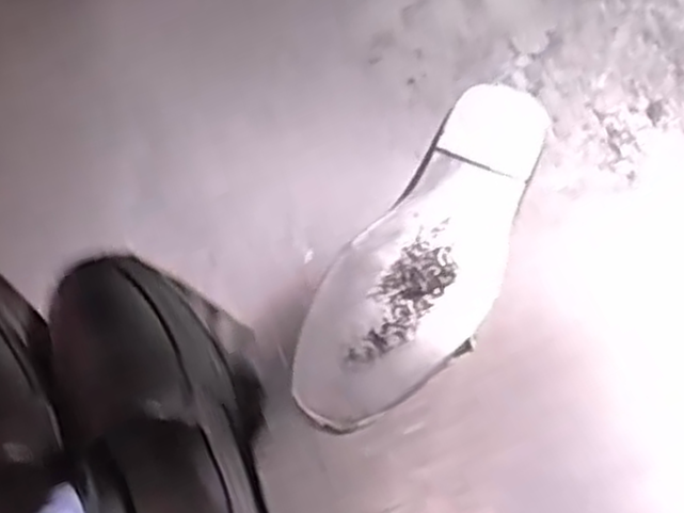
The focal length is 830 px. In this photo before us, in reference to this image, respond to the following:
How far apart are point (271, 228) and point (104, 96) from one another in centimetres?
25.3

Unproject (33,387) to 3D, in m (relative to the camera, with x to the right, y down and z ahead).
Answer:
(-0.197, 0.084, 0.516)

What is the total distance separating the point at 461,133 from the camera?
0.594 metres

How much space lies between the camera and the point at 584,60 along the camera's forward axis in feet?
2.880

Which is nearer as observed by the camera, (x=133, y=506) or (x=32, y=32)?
(x=133, y=506)

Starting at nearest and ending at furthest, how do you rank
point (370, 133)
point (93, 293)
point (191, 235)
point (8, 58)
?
point (93, 293)
point (191, 235)
point (370, 133)
point (8, 58)

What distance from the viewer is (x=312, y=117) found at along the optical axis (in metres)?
0.846

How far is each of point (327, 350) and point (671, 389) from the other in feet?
1.497

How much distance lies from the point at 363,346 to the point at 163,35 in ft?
1.896

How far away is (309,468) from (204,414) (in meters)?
0.129

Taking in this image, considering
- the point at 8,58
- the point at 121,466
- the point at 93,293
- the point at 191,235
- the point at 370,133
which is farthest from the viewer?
the point at 8,58

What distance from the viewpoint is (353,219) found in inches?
29.61

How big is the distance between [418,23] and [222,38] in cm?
21.4

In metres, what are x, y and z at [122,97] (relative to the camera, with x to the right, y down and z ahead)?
(-0.227, -0.164, 0.846)

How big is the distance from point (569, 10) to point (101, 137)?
20.43 inches

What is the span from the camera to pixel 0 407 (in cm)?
49.6

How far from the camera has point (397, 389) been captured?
1.550ft

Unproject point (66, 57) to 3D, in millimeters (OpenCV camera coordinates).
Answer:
(-311, -225, 919)

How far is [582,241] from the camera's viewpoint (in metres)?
0.808

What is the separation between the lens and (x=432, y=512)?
0.604 meters

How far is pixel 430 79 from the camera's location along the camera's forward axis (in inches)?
33.95

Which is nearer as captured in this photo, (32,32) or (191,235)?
(191,235)

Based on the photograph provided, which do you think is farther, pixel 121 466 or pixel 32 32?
pixel 32 32
